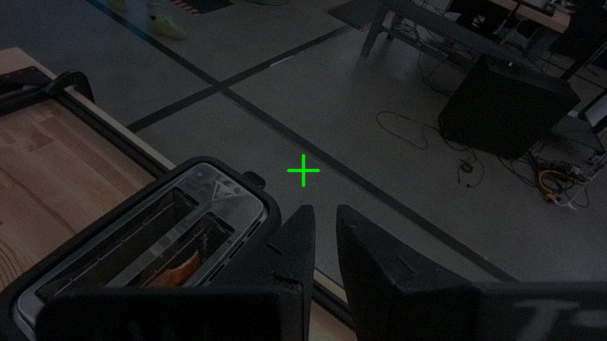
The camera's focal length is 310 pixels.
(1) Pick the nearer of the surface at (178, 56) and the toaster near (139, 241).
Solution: The toaster near (139, 241).
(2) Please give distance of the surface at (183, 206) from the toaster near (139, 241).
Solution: 0.05 m.
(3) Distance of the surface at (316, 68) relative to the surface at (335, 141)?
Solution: 0.90 m.
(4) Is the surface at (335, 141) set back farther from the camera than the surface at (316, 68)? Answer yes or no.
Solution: No.
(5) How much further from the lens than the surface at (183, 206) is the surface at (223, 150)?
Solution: 1.50 m.
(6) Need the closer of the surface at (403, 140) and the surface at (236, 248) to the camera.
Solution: The surface at (236, 248).
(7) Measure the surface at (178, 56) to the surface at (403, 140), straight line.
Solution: 1.78 m.
